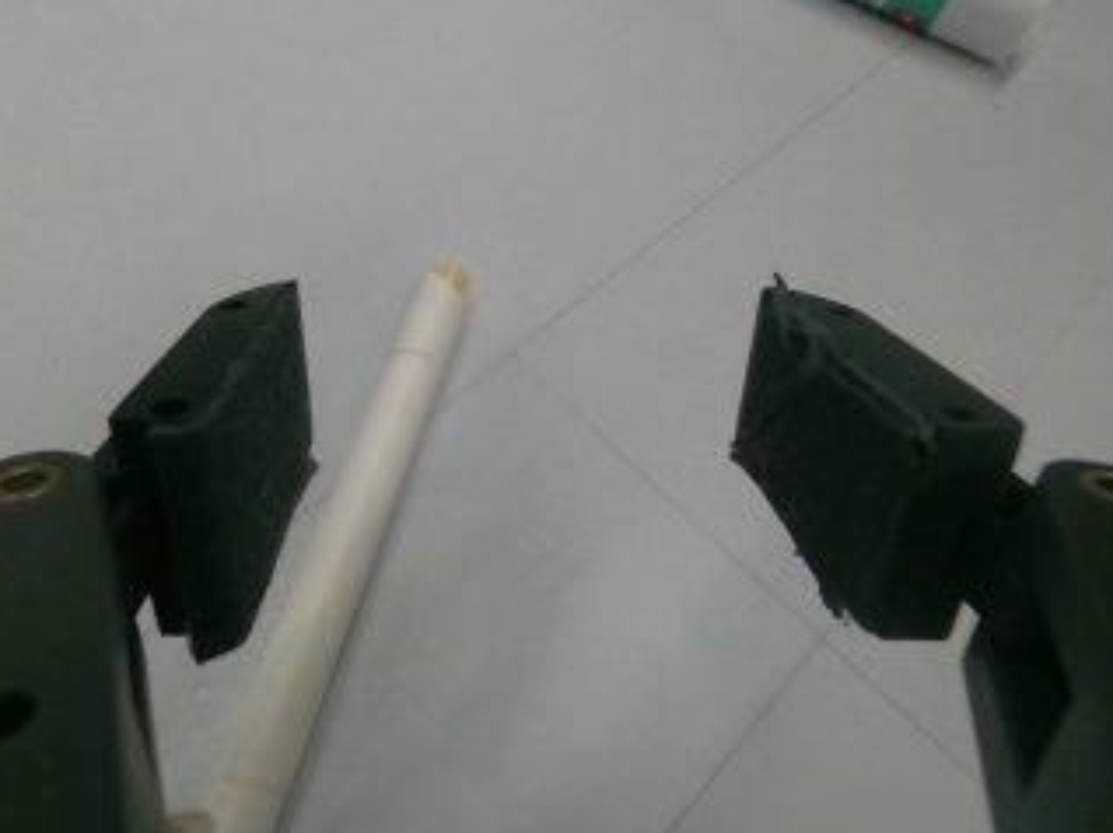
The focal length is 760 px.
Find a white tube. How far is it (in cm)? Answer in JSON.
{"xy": [250, 785], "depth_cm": 12.8}
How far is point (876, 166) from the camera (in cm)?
22.6
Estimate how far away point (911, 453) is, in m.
0.08
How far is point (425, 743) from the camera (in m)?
0.14
